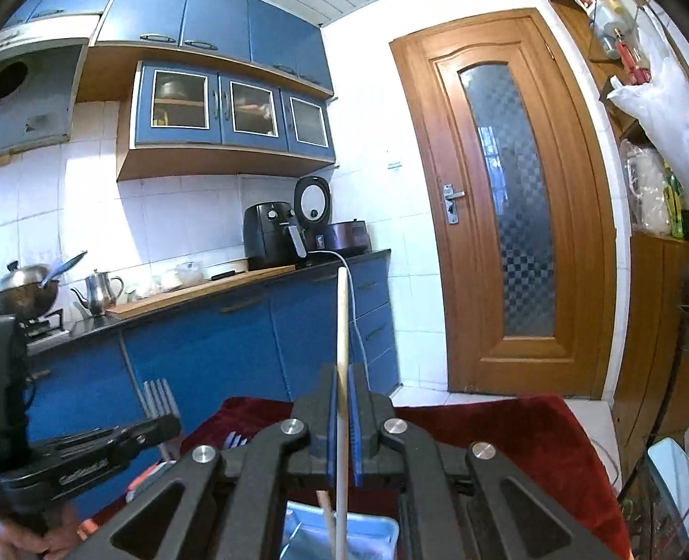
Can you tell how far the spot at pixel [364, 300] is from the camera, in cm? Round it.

131 cm

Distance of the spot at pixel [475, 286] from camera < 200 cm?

Yes

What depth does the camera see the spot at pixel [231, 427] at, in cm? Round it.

40 cm

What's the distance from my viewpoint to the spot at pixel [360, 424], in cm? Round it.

8 cm

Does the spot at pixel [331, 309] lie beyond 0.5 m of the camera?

Yes

